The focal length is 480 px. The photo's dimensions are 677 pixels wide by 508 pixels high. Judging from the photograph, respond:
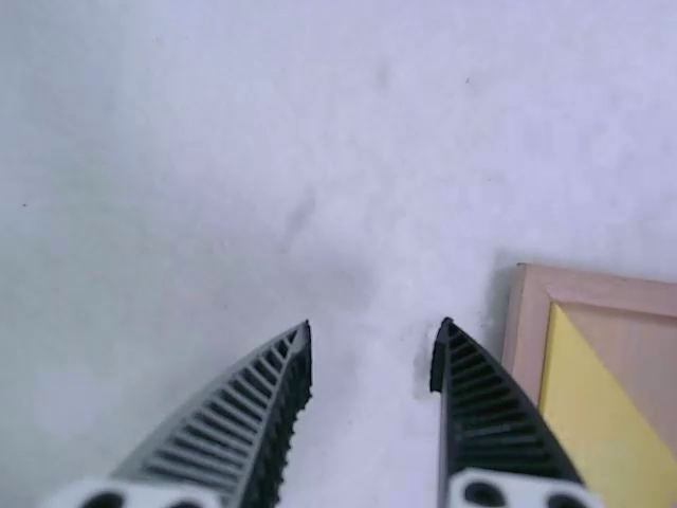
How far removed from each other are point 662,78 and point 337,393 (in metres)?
0.14

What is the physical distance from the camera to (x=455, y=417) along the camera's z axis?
3.91 inches

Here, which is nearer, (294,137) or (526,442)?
(526,442)

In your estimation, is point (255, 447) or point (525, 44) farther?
point (525, 44)

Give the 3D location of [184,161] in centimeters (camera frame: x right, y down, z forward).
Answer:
(-4.7, -2.9, 14.6)

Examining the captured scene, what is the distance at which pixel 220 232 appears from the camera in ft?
0.48

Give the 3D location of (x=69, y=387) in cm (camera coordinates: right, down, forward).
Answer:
(-8.1, 4.0, 14.5)

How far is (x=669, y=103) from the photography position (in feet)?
0.49

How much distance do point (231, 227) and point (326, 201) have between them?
0.03m

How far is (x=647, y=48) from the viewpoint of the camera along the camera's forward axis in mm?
149

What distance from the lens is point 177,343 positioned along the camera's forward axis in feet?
0.48

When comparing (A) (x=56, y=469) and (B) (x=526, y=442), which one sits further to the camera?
(A) (x=56, y=469)

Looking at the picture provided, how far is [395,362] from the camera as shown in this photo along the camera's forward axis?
14.6cm

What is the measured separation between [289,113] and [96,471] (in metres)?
0.12

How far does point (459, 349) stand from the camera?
0.12 m

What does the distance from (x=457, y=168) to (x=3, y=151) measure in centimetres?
13.9

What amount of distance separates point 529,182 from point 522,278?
3.0cm

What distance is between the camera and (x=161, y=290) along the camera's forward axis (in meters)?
0.14

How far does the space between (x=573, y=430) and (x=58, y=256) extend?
16.5 cm

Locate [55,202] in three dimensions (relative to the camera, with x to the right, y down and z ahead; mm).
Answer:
(-86, -16, 145)

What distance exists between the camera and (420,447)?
146 mm
